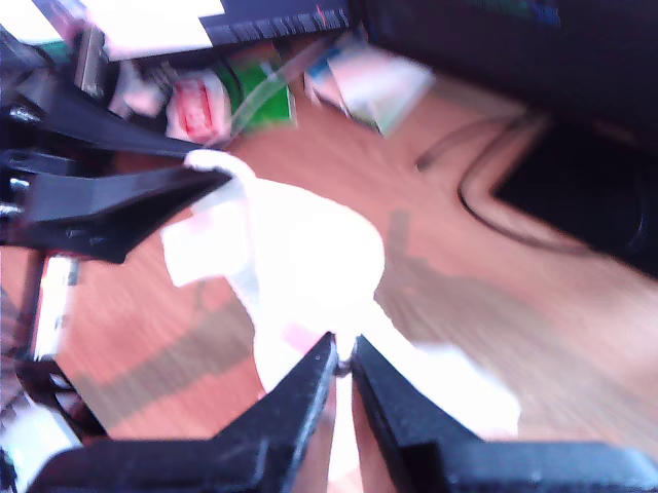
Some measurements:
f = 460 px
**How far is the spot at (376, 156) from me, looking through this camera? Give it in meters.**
From the lens, the spot at (376, 156) is about 0.58 m away.

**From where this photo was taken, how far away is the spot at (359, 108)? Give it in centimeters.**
The range from the camera to the spot at (359, 108) is 58 cm.

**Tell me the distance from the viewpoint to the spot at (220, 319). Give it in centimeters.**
Along the camera's viewing axis, the spot at (220, 319) is 53 cm out.

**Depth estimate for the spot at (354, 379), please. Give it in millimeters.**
The camera is separated from the spot at (354, 379) by 112 mm.

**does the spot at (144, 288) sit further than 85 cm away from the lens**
nope

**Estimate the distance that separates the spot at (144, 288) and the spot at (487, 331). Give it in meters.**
Between the spot at (144, 288) and the spot at (487, 331), the distance is 0.41 m.

